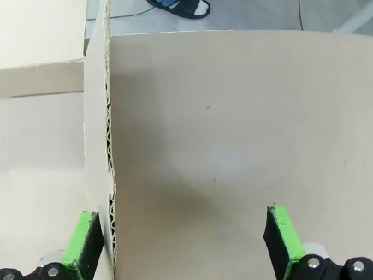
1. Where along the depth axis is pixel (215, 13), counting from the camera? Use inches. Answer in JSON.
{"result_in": 49.3}
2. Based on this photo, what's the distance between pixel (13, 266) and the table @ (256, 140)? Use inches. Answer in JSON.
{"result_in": 13.1}
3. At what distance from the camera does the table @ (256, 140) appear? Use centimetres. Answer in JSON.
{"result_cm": 35.9}
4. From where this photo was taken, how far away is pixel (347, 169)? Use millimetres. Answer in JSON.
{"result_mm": 364}
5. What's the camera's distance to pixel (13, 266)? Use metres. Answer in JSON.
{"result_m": 0.319}
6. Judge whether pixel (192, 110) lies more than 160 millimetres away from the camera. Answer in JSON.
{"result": true}
